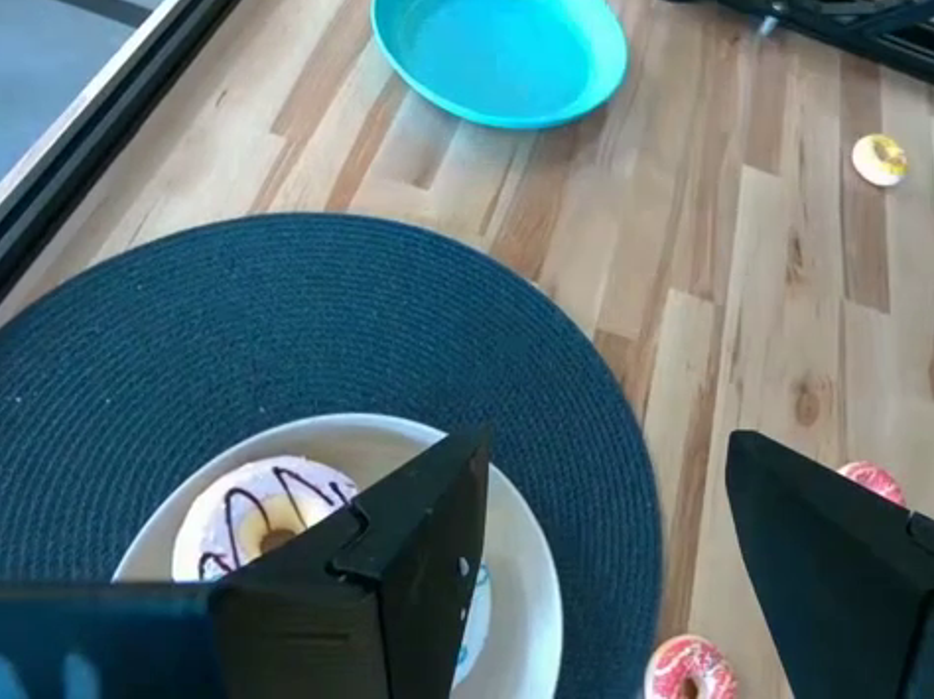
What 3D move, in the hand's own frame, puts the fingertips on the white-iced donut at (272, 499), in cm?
Left 14.7 cm; down 11.1 cm; forward 15.9 cm.
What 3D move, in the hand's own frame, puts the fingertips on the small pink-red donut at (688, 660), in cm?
Right 5.4 cm; down 21.0 cm; forward 16.1 cm.
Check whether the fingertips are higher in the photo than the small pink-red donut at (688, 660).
Yes.
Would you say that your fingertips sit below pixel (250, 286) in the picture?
Yes.
